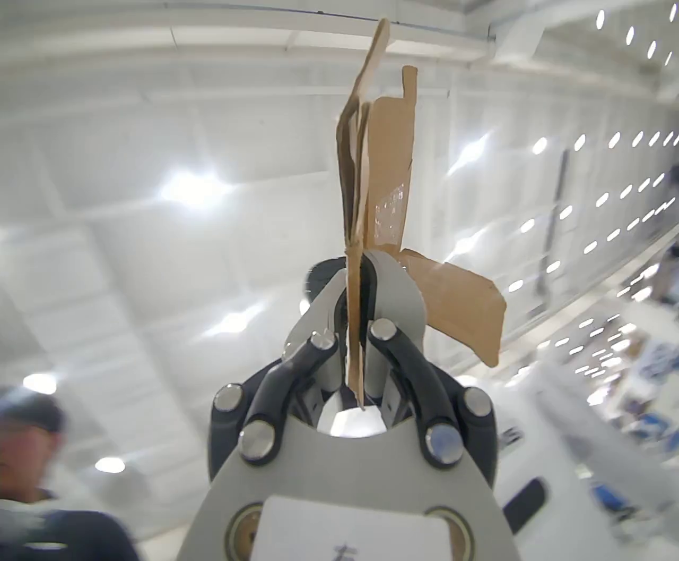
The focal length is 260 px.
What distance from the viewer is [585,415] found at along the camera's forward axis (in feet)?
1.144

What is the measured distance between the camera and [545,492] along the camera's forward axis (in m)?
0.216
